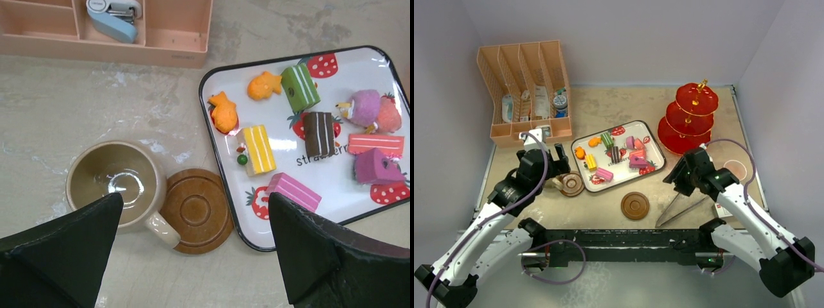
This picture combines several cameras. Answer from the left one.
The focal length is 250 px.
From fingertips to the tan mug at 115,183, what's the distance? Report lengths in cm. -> approx 19.5 cm
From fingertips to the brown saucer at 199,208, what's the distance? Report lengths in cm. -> approx 18.6 cm
